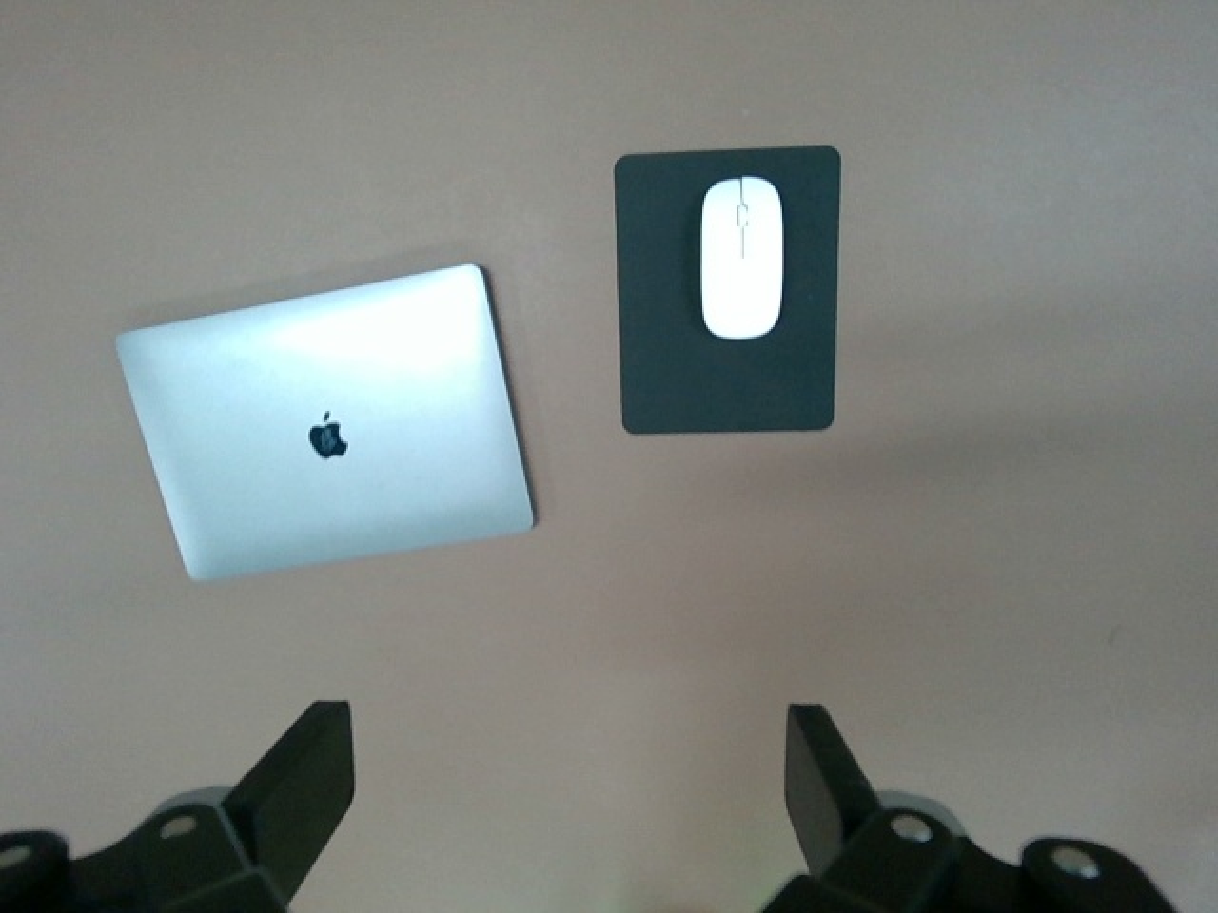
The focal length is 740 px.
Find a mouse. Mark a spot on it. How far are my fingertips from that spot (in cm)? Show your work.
Where the fingertips would meet: pixel (568, 743), depth ≈ 16.4 cm
Mouse: pixel (743, 208), depth ≈ 52.2 cm
Forward = object depth - fingertip depth = 52.2 - 16.4 = 35.8 cm
Right of the fingertips ≈ 10.1 cm
Down from the fingertips ≈ -24.4 cm
Distance = √(forward² + right² + down²) = √(35.8² + 10.1² + (-24.4)²) = 44.5 cm
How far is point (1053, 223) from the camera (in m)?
0.533
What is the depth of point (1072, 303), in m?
0.545
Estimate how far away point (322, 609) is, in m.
0.634
